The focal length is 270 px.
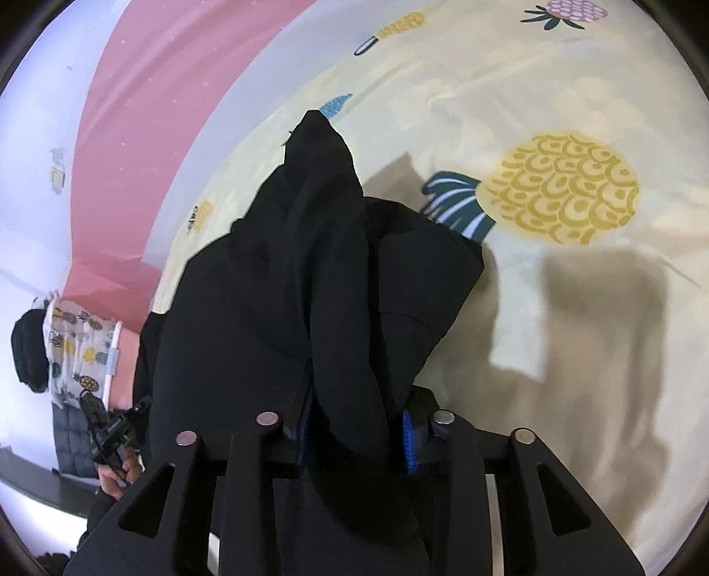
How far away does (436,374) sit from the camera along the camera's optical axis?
0.150m

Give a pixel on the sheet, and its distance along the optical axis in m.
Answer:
(554,310), 0.114 m

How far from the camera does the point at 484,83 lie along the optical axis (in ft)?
0.644

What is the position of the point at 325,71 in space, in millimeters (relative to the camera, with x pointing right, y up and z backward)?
(-65, 536, -478)

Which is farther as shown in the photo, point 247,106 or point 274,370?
point 247,106

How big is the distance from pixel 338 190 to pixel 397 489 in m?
0.135

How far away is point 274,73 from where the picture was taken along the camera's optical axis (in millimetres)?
481

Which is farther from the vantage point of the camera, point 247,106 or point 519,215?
point 247,106

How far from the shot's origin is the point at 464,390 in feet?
0.444

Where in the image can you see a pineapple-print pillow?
[80, 350]

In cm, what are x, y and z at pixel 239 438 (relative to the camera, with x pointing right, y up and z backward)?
(-3.1, -3.8, -6.3)

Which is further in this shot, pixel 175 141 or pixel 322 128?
pixel 175 141

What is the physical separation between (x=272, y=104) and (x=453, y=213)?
0.658 meters

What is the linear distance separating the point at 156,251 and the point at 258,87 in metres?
0.877

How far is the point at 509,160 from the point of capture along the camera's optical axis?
0.159 metres

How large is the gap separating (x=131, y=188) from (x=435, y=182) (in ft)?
3.422

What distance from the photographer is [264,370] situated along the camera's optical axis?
0.127m

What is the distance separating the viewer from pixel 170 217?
847 millimetres

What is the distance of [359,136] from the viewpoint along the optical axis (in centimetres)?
31.1
